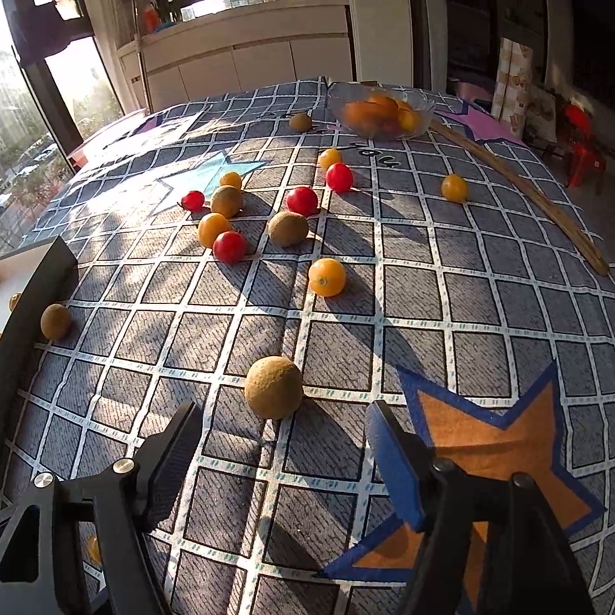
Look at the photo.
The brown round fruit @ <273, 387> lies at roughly 4.7 inches from the camera.
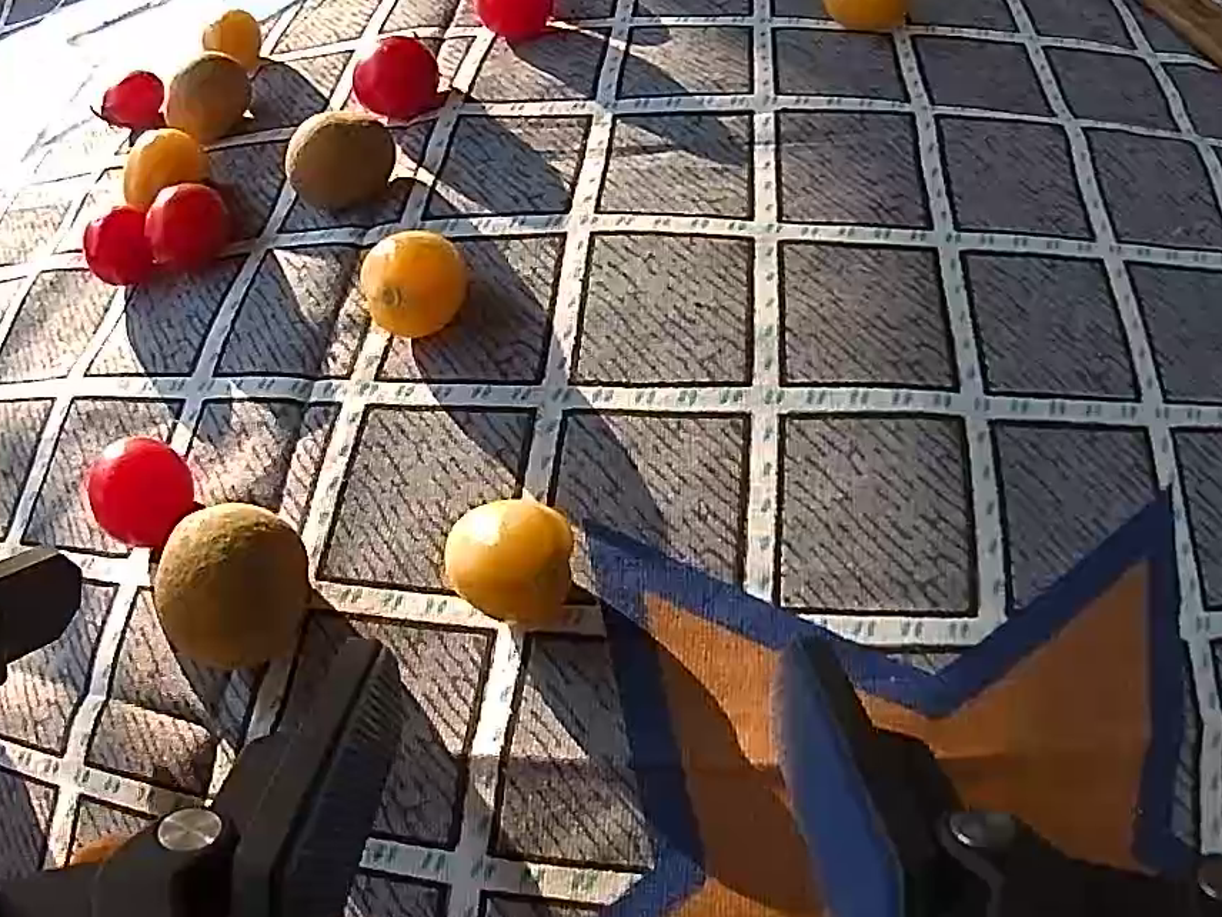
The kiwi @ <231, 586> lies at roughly 5.0 inches from the camera.
